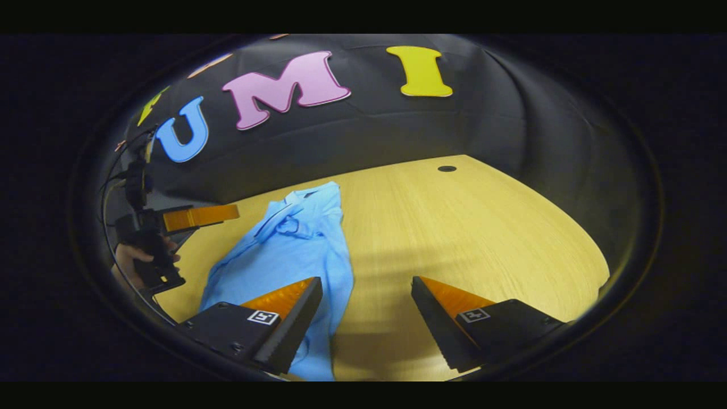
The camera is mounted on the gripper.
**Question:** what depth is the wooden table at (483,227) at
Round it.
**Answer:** Around 9 in.

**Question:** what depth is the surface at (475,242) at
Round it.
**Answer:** Around 9 in.

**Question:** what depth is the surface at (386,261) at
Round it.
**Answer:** Around 9 in.

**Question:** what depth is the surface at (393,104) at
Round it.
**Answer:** Around 16 in.

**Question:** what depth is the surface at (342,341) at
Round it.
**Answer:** Around 6 in.

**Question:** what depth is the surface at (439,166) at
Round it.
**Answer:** Around 19 in.

